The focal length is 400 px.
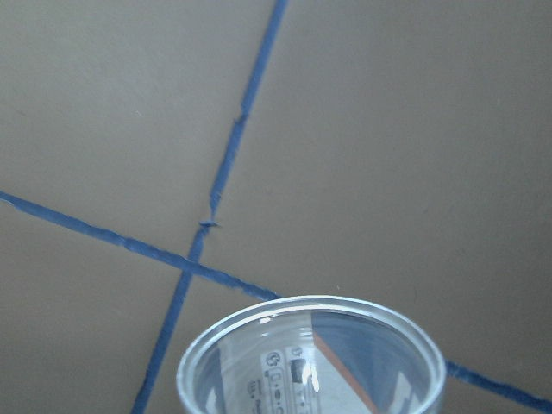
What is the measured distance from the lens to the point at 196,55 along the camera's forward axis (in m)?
0.348

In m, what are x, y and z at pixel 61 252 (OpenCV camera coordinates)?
(-0.180, 0.036, 0.336)

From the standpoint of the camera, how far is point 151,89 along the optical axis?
1.140ft

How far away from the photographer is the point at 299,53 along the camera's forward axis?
0.342 meters

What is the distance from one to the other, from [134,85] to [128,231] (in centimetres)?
12.7

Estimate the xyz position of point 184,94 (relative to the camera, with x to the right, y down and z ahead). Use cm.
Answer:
(-7.9, -9.9, 34.5)

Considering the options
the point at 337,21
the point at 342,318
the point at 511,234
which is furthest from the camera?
the point at 337,21

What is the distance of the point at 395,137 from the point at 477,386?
7.95 inches

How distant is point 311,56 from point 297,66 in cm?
1.5

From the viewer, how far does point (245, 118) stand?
1.112ft

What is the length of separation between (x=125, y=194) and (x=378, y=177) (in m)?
0.210

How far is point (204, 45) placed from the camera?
34.9cm

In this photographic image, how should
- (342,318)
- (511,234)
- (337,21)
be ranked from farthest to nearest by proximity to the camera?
(337,21) → (511,234) → (342,318)

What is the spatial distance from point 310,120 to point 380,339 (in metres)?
0.224

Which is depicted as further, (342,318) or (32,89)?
(32,89)

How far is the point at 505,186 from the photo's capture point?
318 millimetres

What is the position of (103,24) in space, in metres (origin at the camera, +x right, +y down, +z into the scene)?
(-0.155, -0.165, 0.357)

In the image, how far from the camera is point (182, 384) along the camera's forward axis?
12.8 centimetres

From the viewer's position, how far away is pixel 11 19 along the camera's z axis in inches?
14.31

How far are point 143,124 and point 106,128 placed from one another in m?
0.033

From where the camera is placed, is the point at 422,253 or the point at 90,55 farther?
the point at 90,55

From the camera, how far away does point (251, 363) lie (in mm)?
137
